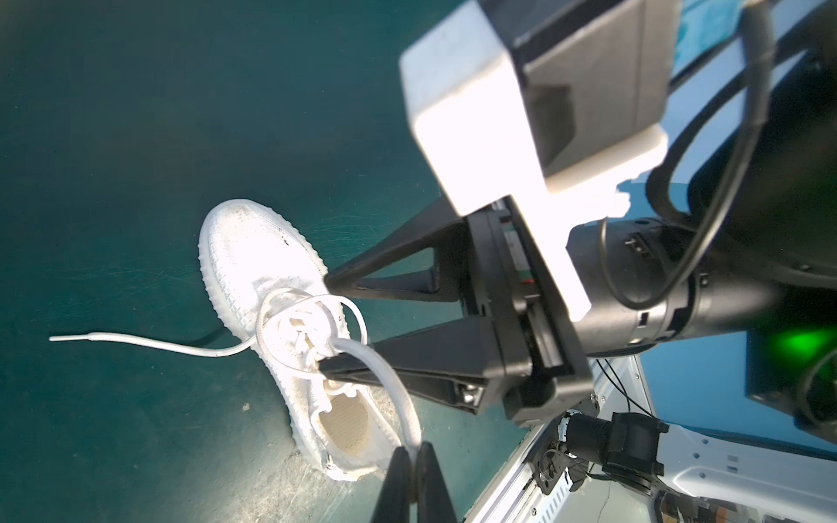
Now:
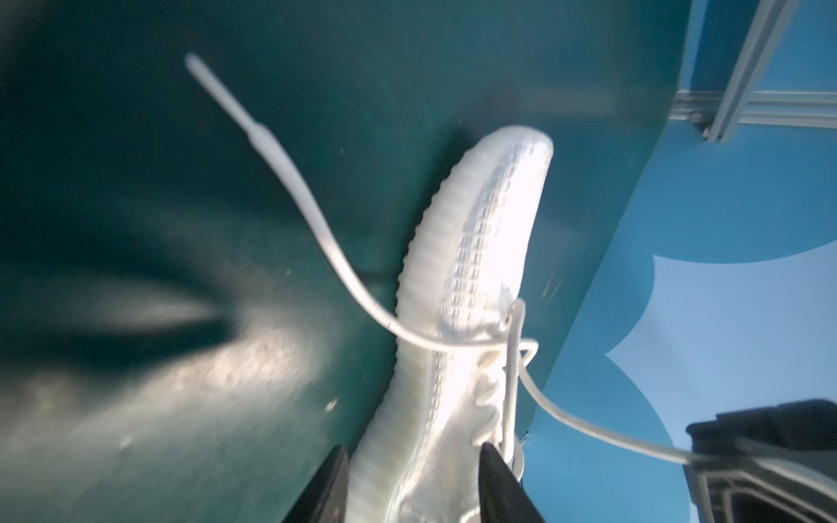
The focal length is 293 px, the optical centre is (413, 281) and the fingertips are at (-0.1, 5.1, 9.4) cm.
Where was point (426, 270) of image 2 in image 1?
[225, 314]
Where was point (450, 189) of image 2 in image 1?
[203, 271]
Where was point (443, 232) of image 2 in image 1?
[213, 292]
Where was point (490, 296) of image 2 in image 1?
[247, 302]
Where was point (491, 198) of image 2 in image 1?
[213, 259]
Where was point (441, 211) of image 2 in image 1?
[207, 283]
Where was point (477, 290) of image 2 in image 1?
[239, 305]
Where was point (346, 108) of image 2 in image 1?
[122, 294]
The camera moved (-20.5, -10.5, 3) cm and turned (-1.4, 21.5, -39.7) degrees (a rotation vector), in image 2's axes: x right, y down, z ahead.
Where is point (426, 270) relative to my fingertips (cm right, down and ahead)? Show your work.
Same point in image 1: (225, 314)
Lens distortion: small
Without the rotation = (225, 314) rotated by (1.4, -21.5, 39.7) degrees = (56, 90)
Shift in x = 56 - 426 = -370 px
Pixels from centre = 56 - 413 = -357 px
Depth = (focal length · move right - pixels from centre · move ahead) / shift = (293 · (-20.5) - (-357) · 3) / (-370) = (-6006.5 - (-1071)) / (-370) = -4935.5 / (-370) = 13.3 cm
Right of the camera = (x - centre x) · depth / focal length = (426 - 413) · 13.3 / 293 = 0.6 cm
Down from the camera = (y - centre y) · depth / focal length = (270 - 281) · 13.3 / 293 = -0.5 cm
Offset = (right, down, depth) - fingertips = (0.6, -0.5, 13.3) - (-0.1, 5.1, 9.4) = (0.7, -5.6, 3.9) cm
Between the fingers? no
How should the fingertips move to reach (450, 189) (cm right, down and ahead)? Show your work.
Same point in image 1: (203, 271)
Lens distortion: small
Without the rotation = (203, 271) rotated by (1.4, -21.5, 39.7) degrees = (67, 19)
Shift in x = 67 - 450 = -383 px
Pixels from centre = 67 - 413 = -346 px
Depth = (focal length · move right - pixels from centre · move ahead) / shift = (293 · (-20.5) - (-346) · 3) / (-383) = (-6006.5 - (-1038)) / (-383) = -4968.5 / (-383) = 13.0 cm
Right of the camera ≈ 1.6 cm
Down from the camera ≈ -3.8 cm
Offset = (right, down, depth) - fingertips = (1.6, -3.8, 13.0) - (-0.1, 5.1, 9.4) = (1.7, -8.9, 3.6) cm
Between the fingers? no
